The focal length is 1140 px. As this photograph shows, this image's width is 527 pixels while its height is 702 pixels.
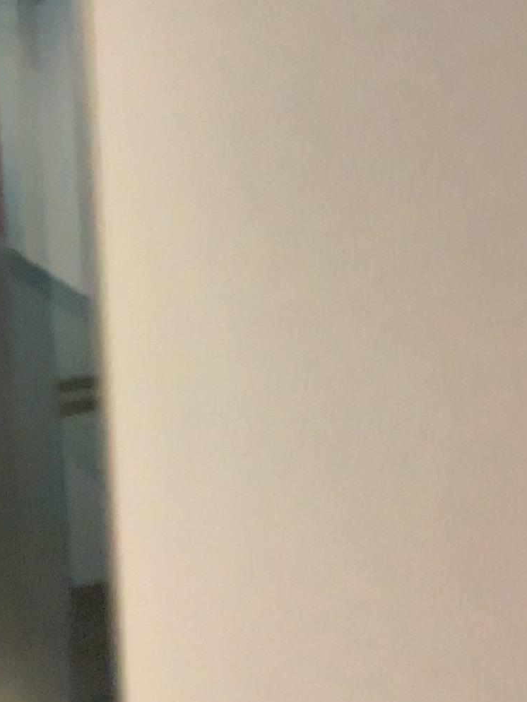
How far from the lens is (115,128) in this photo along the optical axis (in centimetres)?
47

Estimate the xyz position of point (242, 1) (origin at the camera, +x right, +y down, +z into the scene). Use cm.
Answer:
(-1, -11, 36)

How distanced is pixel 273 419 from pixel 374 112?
12cm

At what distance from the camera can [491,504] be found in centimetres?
27

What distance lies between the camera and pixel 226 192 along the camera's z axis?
0.39 meters

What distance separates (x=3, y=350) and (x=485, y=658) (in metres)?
0.73

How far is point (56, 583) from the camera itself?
1001mm

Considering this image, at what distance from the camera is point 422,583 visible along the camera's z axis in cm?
30

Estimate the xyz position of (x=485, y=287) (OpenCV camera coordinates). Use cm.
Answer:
(5, -1, 25)

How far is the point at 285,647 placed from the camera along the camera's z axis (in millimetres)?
388

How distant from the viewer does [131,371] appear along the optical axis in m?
0.48

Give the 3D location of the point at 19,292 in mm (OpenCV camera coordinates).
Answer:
(-201, -48, 931)

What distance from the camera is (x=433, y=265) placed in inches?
10.8

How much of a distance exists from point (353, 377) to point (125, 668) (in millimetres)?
261

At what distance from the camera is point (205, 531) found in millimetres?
439
